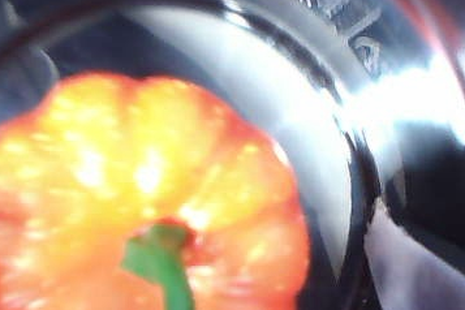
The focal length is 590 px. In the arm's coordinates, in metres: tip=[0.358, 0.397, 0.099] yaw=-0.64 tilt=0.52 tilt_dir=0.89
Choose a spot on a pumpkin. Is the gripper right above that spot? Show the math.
Pumpkin: at (138, 246)
Where the gripper would land: (163, 221)
Error right in the picture ≈ -0.005 m
Error up in the picture ≈ -0.003 m
Picture right, in the arm's axes = (cos(yaw), sin(yaw)) = (cos(-0.64), sin(-0.64)) = (0.802, -0.597)
Picture up, in the arm's axes = (-sin(yaw), cos(yaw)) = (0.597, 0.802)
Move = error right × picture right + error up × picture up = -0.005 × (0.802, -0.597) + (-0.003) × (0.597, 0.802) = (-0.006, 0.001) m
Goal = tip + move = (0.358, 0.397) + (-0.006, 0.001) = (0.352, 0.398) m
Length of the move = √((-0.006)² + 0.001²) = 0.006 m
Lined up (within 0.02 m)? 0.006 < 0.02, so yes
